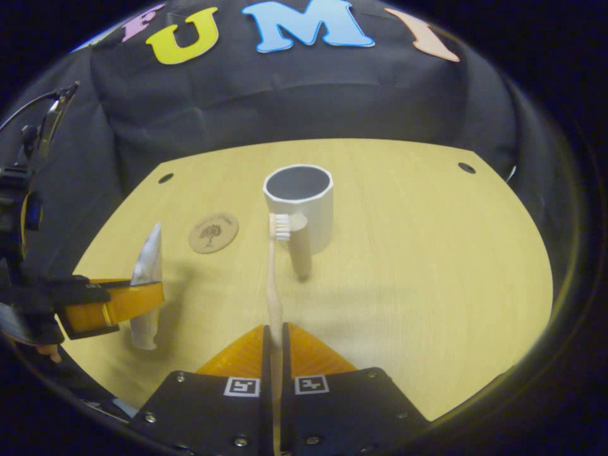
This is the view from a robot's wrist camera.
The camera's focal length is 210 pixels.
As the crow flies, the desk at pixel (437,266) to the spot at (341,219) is 169 mm.
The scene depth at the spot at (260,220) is 329 mm.
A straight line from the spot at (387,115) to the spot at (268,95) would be 385 mm long.
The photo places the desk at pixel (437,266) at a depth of 235 mm.
